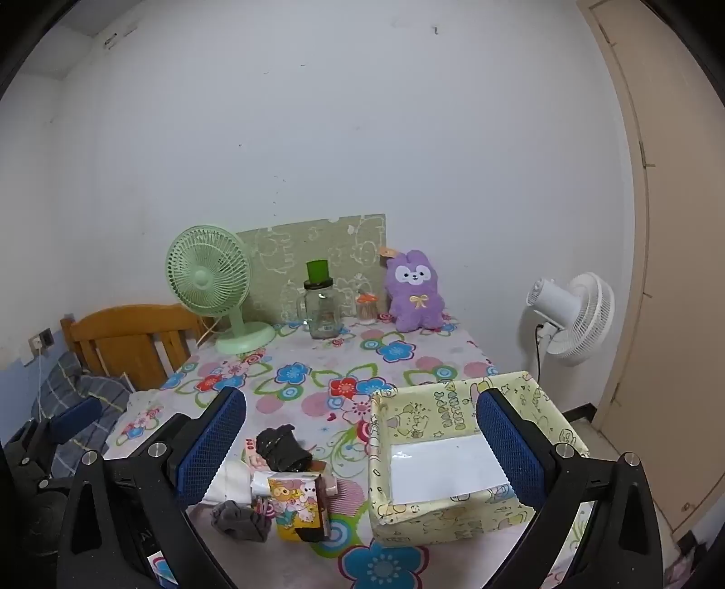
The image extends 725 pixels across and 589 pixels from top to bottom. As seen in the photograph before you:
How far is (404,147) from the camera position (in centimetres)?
66.1

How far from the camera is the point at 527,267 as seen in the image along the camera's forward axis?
77.6 centimetres

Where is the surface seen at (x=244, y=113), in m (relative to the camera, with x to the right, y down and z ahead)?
(-0.332, -0.566, 0.605)

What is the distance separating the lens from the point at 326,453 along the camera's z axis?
13.36 inches

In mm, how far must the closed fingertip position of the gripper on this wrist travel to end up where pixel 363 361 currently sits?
442

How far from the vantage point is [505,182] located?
689 mm

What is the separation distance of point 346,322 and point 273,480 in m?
0.563

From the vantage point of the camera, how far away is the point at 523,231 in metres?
0.738

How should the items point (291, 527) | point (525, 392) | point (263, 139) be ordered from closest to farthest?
1. point (291, 527)
2. point (525, 392)
3. point (263, 139)

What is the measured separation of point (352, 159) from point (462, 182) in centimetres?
31.4

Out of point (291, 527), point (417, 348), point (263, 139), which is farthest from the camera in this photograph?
point (263, 139)

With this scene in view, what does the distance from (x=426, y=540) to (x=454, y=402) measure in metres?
0.164

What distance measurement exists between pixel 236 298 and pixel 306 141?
0.456 metres

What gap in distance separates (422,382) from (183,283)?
54.6 cm

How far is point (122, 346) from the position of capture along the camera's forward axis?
79.5cm

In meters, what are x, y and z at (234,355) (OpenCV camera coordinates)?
(-0.310, 0.111, 0.633)

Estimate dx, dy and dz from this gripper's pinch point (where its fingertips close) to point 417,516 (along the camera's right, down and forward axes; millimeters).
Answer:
(40, 112, 29)

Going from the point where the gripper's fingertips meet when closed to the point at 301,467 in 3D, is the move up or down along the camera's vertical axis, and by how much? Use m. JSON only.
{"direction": "down", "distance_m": 0.138}

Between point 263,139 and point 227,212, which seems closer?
point 263,139

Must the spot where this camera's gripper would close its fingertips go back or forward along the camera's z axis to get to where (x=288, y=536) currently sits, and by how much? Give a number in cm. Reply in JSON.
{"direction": "forward", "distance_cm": 7.4}

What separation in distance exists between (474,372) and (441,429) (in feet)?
0.663

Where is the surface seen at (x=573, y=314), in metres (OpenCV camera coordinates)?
(0.597, 0.010, 0.615)

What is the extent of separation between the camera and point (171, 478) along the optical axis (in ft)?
0.183

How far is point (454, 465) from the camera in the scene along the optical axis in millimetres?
283

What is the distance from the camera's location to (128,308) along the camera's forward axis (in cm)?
74.8

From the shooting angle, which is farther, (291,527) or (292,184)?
(292,184)

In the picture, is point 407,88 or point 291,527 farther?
point 407,88
